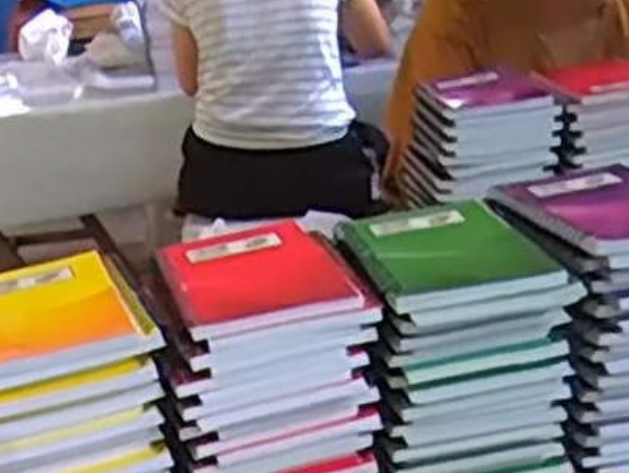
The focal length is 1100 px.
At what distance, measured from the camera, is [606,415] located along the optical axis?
562 mm

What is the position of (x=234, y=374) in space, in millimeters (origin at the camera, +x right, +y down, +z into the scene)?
(-36, 63, 496)

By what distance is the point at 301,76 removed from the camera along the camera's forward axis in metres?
2.383

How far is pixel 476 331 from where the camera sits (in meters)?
0.517

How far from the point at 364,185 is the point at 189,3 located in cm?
56.1

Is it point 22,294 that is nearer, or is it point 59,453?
point 59,453

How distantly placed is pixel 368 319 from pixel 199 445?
98 mm

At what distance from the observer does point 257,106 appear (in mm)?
2425

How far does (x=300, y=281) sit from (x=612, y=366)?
0.162 metres

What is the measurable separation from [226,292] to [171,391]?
0.204ft

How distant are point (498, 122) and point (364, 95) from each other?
2.066 metres

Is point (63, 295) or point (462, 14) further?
point (462, 14)

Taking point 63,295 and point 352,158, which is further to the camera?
point 352,158

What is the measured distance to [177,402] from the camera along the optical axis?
494 millimetres

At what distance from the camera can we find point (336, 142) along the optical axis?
2.434 meters

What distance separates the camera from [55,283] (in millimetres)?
566

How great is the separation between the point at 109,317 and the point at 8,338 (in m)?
0.048

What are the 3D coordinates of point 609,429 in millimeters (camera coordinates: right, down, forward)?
(150, 98, 564)

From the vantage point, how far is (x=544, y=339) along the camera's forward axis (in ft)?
1.769

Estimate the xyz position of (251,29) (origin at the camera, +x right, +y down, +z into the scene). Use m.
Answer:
(-0.135, -0.441, 2.356)

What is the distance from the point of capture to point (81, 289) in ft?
1.798

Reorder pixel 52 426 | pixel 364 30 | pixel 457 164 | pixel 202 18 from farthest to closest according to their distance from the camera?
pixel 364 30
pixel 202 18
pixel 457 164
pixel 52 426

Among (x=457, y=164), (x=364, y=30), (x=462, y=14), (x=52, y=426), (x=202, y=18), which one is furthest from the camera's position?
(x=364, y=30)
